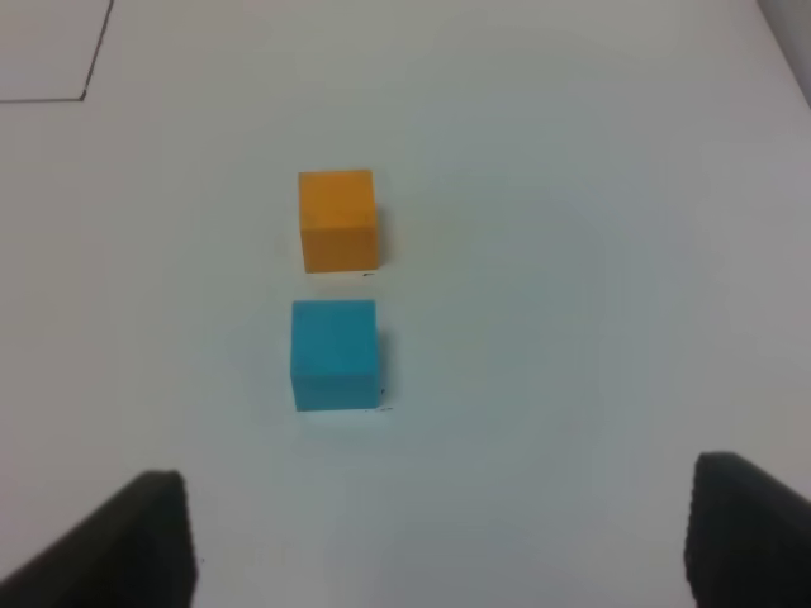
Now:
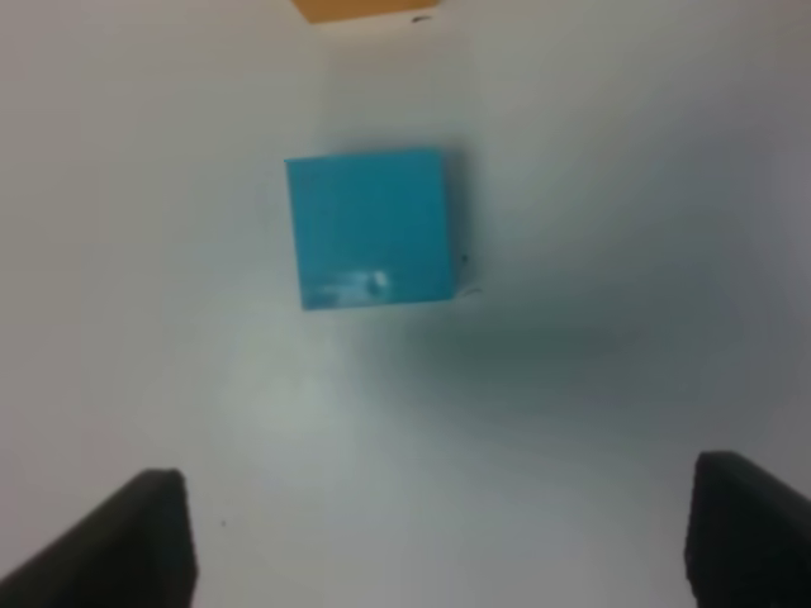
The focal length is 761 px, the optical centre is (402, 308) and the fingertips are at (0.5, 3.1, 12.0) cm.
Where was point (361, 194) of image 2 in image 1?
[332, 319]
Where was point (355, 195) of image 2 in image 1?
[328, 320]
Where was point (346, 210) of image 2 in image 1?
[323, 327]
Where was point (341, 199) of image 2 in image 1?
[321, 322]
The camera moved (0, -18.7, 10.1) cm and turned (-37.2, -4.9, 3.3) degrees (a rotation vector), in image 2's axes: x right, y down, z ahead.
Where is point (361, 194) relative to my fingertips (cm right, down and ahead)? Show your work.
In image 1: (332, 319)
Lens distortion: small
Without the rotation = (332, 319) rotated by (37.2, 4.9, -3.3) degrees = (375, -248)
Parallax in y = -248 - 194 = -442 px
Pixels from centre = -248 - 308 = -556 px
Depth = (focal length * move down - pixels from centre * move ahead) / parallax = (761 * (-18.7) - (-556) * 10.1) / (-442) = (-14230.7 - (-5615.6)) / (-442) = -8615.1 / (-442) = 19.5 cm
Right of the camera = (x - centre x) * depth / focal length = (361 - 402) * 19.5 / 761 = -1.1 cm
Down from the camera = (y - centre y) * depth / focal length = (194 - 308) * 19.5 / 761 = -2.9 cm
From the fingertips = (right, down, depth) - fingertips = (-1.1, -2.9, 19.5) - (0.5, 3.1, 12.0) = (-1.6, -6.0, 7.5) cm
Would closing now pinch that exact spot? no
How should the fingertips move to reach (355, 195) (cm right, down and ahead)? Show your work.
In image 1: (328, 320)
Lens distortion: small
Without the rotation = (328, 320) rotated by (37.2, 4.9, -3.3) degrees = (370, -246)
Parallax in y = -246 - 195 = -441 px
Pixels from centre = -246 - 308 = -554 px
Depth = (focal length * move down - pixels from centre * move ahead) / parallax = (761 * (-18.7) - (-554) * 10.1) / (-441) = (-14230.7 - (-5595.4)) / (-441) = -8635.3 / (-441) = 19.6 cm
Right of the camera = (x - centre x) * depth / focal length = (355 - 402) * 19.6 / 761 = -1.2 cm
Down from the camera = (y - centre y) * depth / focal length = (195 - 308) * 19.6 / 761 = -2.9 cm
From the fingertips = (right, down, depth) - fingertips = (-1.2, -2.9, 19.6) - (0.5, 3.1, 12.0) = (-1.7, -6.0, 7.6) cm
Would closing now pinch that exact spot? no
